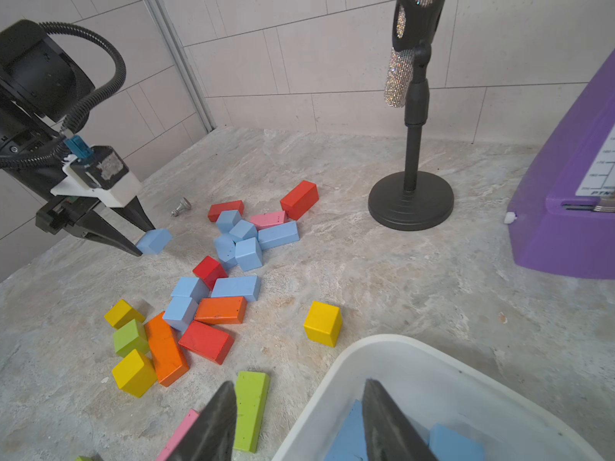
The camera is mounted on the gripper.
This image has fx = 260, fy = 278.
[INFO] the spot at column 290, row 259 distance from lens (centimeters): 37.4
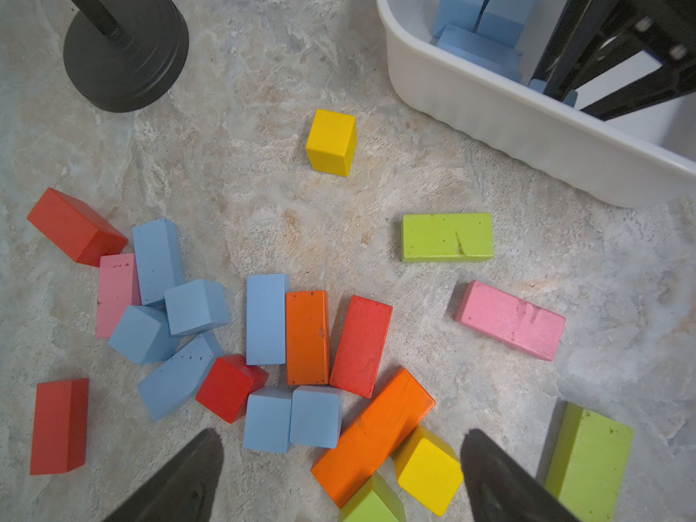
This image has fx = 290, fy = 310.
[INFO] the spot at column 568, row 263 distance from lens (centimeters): 20.2
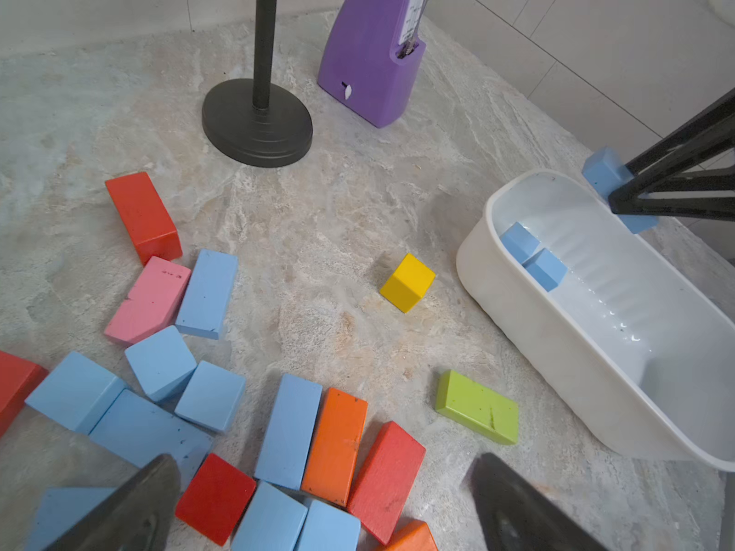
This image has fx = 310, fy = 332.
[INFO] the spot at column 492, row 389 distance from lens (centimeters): 26.3
